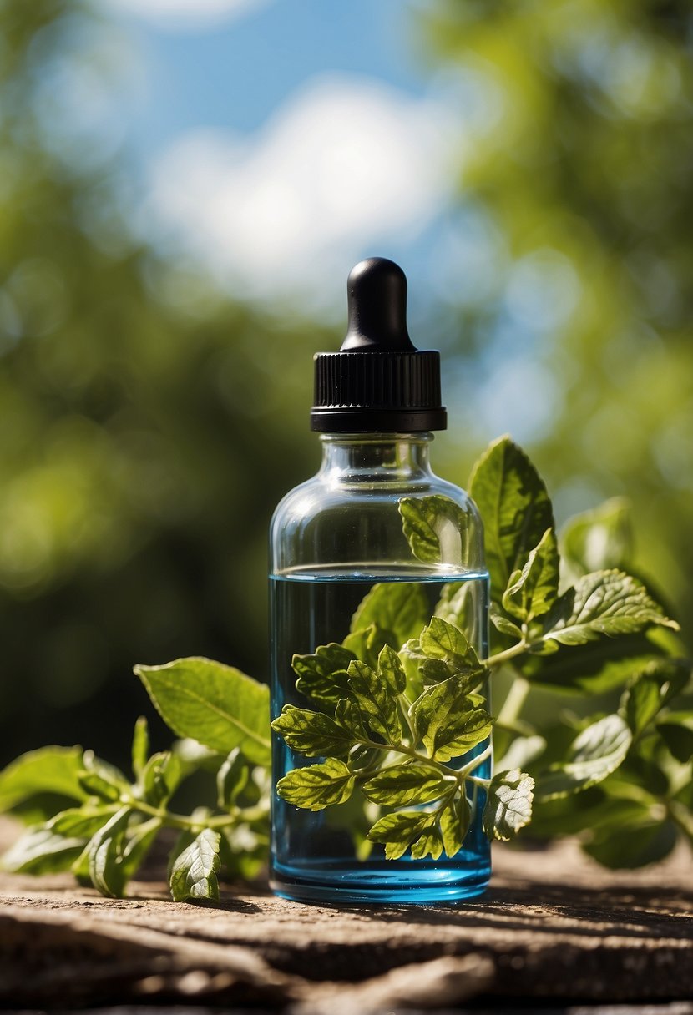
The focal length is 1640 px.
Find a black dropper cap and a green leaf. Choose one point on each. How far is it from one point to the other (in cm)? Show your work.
Black dropper cap: pixel (377, 362), depth ≈ 31.9 cm
Green leaf: pixel (509, 510), depth ≈ 33.5 cm
Offset in the image plane ≈ 4.0 cm
Depth offset = 33.5 - 31.9 = 1.6 cm
Straight-line distance = √(offset in the image plane² + depth offset²) = √(4.0² + 1.6²) = 4.3 cm
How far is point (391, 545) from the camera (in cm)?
33.0
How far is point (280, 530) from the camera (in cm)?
33.6
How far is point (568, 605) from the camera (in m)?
0.32
